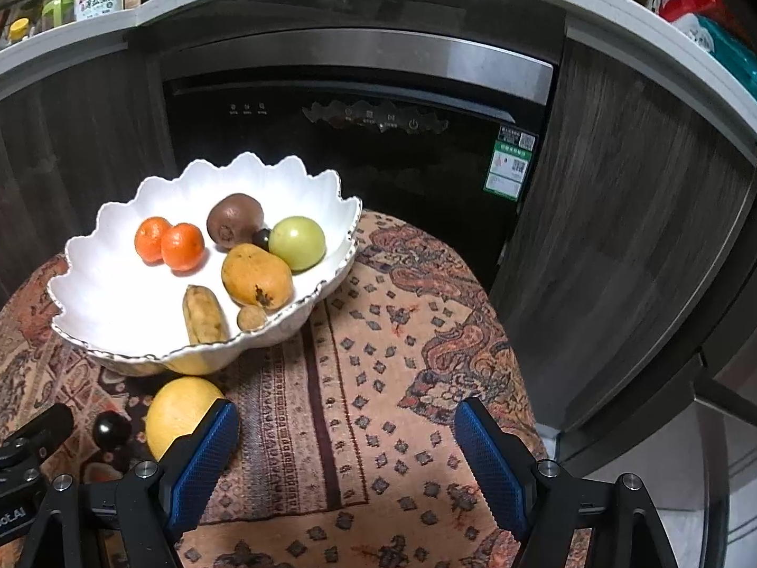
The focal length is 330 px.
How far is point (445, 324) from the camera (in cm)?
26.1
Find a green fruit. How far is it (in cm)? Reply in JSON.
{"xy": [298, 240], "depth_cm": 26.1}
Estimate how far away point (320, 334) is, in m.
0.254
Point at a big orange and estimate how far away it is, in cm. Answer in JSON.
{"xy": [184, 245], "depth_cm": 26.6}
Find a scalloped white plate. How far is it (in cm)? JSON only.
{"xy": [119, 305], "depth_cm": 25.5}
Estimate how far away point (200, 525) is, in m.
0.150
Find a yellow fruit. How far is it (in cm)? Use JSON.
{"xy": [184, 400], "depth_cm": 15.8}
